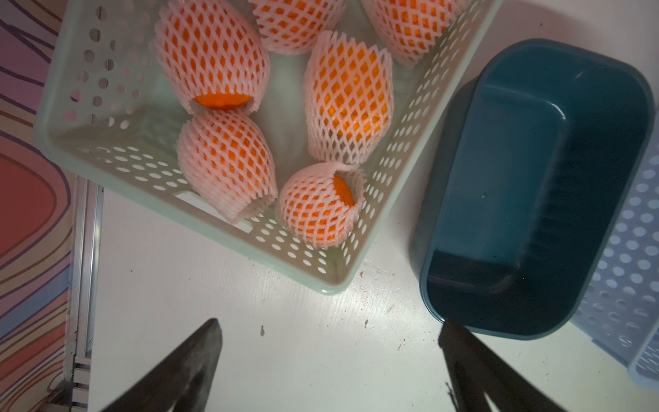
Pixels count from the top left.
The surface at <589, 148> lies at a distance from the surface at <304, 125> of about 29 centimeters.
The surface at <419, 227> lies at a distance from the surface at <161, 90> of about 29 centimeters.
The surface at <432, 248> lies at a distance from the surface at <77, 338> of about 44 centimeters.
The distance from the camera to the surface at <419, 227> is 25 centimeters.
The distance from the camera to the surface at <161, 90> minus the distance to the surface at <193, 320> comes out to -5 centimeters.
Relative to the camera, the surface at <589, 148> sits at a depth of 23 centimeters.
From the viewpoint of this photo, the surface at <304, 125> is 24 centimeters away.
